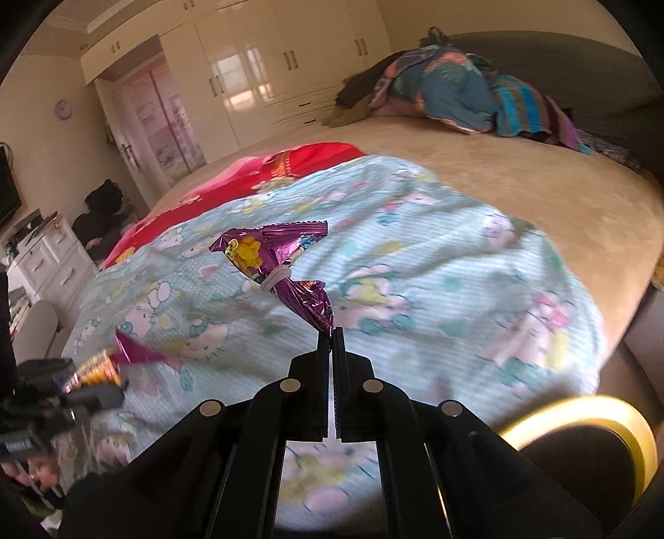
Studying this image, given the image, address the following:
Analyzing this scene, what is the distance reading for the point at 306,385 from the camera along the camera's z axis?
0.263 ft

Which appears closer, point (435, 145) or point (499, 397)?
point (499, 397)

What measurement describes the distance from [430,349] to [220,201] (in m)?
0.630

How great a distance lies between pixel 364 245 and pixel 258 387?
0.217 meters

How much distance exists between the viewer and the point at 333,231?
0.380m

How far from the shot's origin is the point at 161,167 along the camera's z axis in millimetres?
2855

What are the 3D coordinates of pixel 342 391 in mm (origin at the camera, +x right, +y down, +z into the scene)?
(4, 39, 78)

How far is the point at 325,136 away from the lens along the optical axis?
118.6 centimetres

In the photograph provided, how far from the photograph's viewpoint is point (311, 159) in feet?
2.143

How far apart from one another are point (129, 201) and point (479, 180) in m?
2.618

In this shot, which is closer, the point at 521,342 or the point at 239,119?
the point at 521,342

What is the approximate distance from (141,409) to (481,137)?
1.119 metres

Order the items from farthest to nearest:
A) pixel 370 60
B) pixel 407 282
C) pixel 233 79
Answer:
pixel 370 60 → pixel 233 79 → pixel 407 282

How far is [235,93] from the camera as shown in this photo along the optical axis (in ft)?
6.583

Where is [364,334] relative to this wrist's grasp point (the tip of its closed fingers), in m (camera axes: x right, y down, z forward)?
(0.031, 0.023, 0.104)

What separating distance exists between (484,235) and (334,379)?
12.09 inches

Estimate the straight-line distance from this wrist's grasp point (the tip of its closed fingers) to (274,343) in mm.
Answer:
130

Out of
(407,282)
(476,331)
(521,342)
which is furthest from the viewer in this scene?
(407,282)

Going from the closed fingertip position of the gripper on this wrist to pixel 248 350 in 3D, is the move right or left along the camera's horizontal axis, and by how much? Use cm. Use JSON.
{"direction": "left", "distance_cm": 8.7}

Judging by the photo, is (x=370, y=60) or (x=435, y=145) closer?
(x=435, y=145)

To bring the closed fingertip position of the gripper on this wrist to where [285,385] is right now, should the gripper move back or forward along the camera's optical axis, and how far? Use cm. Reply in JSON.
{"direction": "back", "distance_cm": 5.2}

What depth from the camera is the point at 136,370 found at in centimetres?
25.0

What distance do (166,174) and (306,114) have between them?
7.307 ft

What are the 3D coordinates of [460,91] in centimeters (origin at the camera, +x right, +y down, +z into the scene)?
(47.9, -66.4, 66.5)

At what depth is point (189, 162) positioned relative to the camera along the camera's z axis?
2988 millimetres

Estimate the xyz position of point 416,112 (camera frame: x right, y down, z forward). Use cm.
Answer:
(43.9, -81.7, 106.6)

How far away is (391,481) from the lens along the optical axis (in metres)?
0.041
